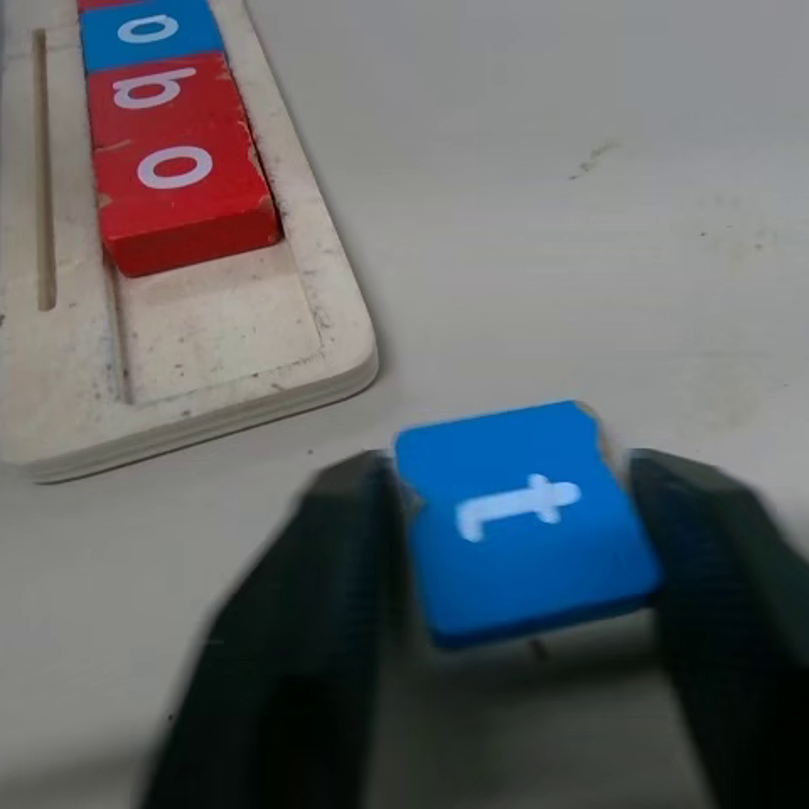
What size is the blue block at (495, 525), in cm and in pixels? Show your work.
True size ≈ 3.1 cm
Edge pixels: (409, 543), (629, 499)
Apparent size = √((629 − 409)² + (543 − 499)²) = 224 px
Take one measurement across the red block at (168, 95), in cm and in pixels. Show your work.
True size ≈ 3.1 cm
Edge pixels: (90, 111), (234, 83)
Apparent size = √((234 − 90)² + (111 − 83)²) = 147 px
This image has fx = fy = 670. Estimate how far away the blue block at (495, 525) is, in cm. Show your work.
Depth = focal length × true size / apparent size = 670 × 3.1 / 224 = 9.3 cm
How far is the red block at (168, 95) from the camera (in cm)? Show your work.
Depth = focal length × true size / apparent size = 670 × 3.1 / 147 = 14.1 cm
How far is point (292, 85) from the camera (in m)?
0.159
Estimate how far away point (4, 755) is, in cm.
7.8
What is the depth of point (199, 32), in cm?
15.7
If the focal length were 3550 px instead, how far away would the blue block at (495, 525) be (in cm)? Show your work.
Depth = focal length × true size / apparent size = 3550 × 3.1 / 224 = 49.1 cm
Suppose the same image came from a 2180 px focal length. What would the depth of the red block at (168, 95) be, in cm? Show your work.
Depth = focal length × true size / apparent size = 2180 × 3.1 / 147 = 46.0 cm
